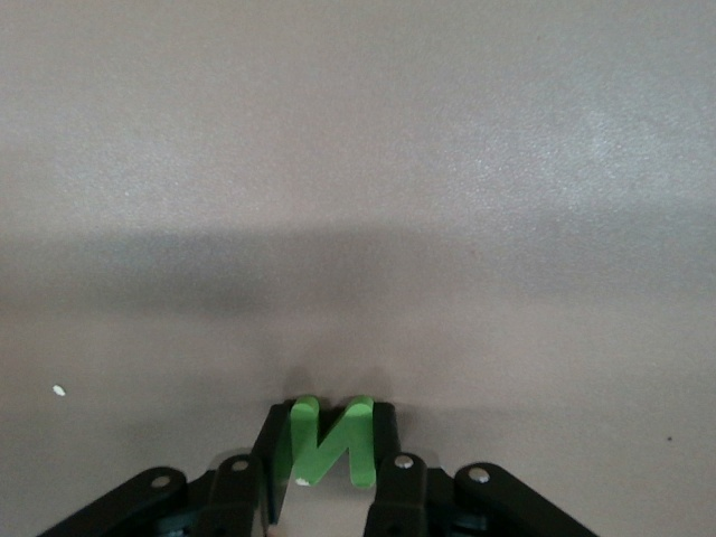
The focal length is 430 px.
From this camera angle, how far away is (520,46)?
138mm

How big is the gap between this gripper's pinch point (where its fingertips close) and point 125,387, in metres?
0.081

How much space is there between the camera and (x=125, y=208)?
15.6cm

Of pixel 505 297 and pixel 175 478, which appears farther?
pixel 505 297

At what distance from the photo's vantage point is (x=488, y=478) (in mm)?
105

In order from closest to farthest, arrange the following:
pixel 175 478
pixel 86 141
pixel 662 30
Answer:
1. pixel 175 478
2. pixel 662 30
3. pixel 86 141

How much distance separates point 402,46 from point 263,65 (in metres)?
0.047

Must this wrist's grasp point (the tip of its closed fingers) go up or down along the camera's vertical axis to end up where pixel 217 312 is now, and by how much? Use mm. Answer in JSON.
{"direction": "up", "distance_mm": 44}

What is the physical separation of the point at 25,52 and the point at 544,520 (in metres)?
0.215

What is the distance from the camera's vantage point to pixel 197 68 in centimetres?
14.8

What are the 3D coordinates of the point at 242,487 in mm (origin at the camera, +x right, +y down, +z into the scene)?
(-29, 53, 106)

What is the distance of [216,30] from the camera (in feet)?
0.479

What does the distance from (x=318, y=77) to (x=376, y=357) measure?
0.098 meters

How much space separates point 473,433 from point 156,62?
6.77 inches

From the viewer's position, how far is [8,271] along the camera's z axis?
0.164 meters

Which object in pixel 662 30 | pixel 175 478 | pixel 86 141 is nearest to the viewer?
pixel 175 478

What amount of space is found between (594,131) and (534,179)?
0.024m

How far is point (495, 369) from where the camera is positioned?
15.1 centimetres

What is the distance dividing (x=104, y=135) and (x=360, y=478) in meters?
0.151

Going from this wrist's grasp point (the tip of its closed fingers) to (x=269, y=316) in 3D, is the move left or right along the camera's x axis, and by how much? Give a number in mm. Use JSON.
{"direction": "left", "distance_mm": 22}

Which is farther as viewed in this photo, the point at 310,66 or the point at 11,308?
the point at 11,308

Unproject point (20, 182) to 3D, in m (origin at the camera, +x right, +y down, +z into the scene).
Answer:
(-0.126, -0.032, 0.159)

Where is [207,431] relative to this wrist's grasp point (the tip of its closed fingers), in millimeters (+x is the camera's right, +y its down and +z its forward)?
(-48, 2, 0)

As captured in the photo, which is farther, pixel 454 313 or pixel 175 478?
pixel 454 313

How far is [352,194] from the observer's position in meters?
0.148

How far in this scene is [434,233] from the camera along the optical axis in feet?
0.483

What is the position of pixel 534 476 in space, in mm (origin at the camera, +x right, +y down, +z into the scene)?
(62, 74, 154)
